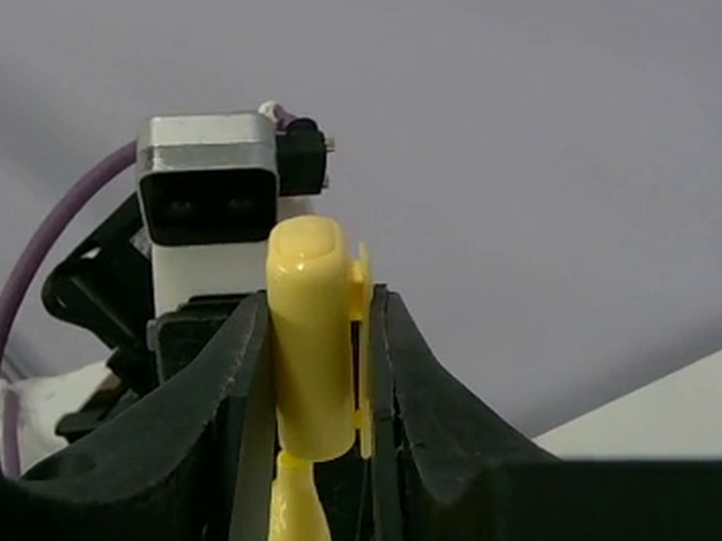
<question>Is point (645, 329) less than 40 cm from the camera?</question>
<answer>no</answer>
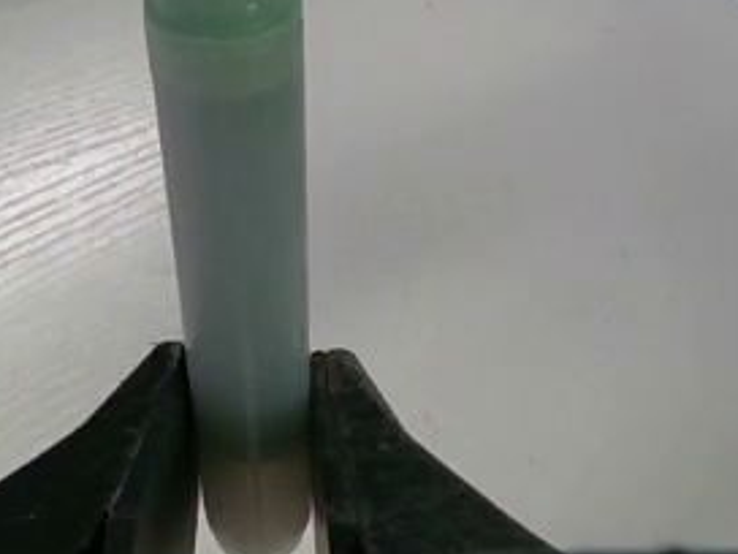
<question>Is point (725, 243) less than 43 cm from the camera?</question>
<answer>no</answer>
